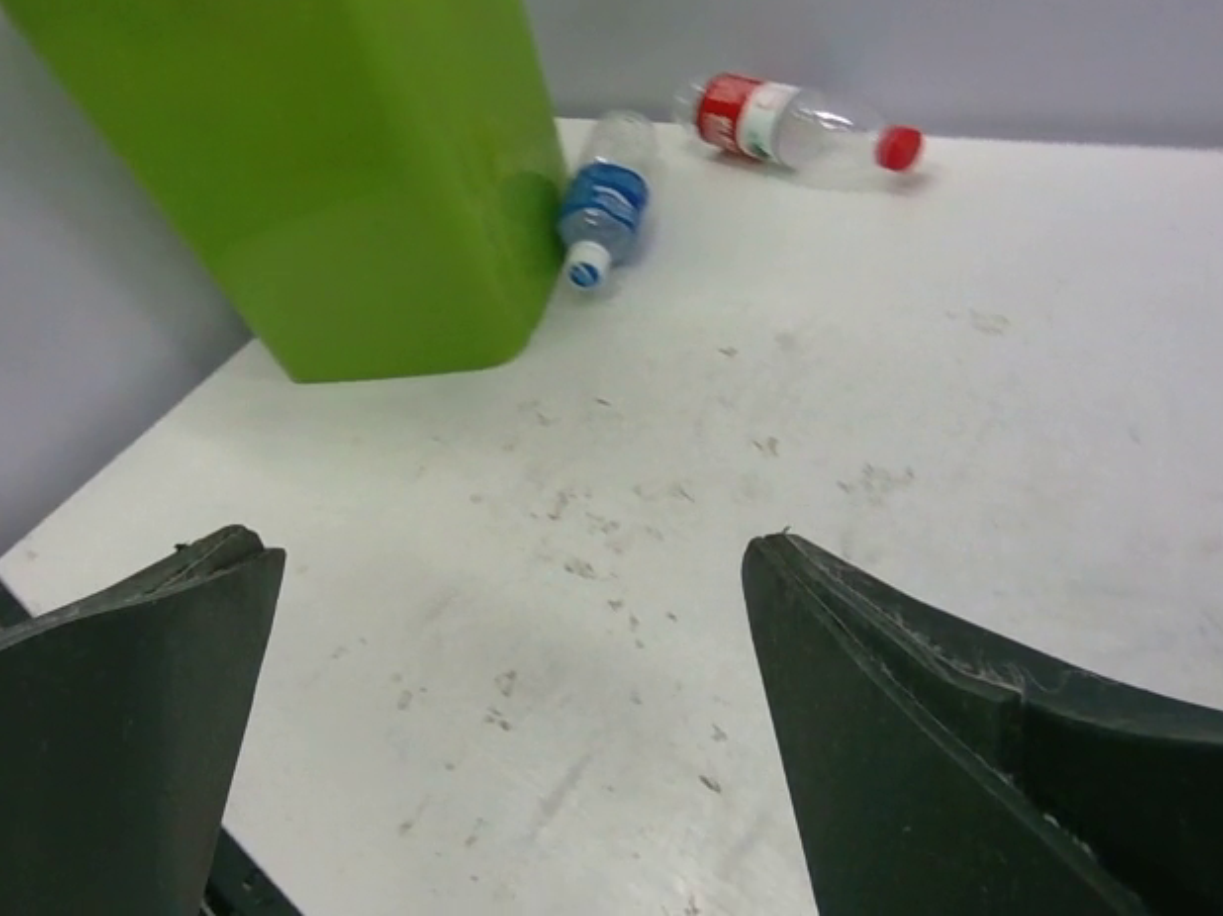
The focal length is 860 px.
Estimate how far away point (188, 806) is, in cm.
11.3
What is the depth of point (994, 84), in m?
0.639
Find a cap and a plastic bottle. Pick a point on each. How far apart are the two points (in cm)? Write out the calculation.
Cap: pixel (584, 272), depth ≈ 65.8 cm
Plastic bottle: pixel (602, 212), depth ≈ 66.8 cm
Difference across the image ≈ 5.0 cm
Depth difference = 66.8 - 65.8 = 1.0 cm
Distance = √(difference across the image² + depth difference²) = √(5.0² + 1.0²) = 5.1 cm
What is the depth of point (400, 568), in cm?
54.7
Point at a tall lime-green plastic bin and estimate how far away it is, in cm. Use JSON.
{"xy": [311, 95], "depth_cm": 51.2}
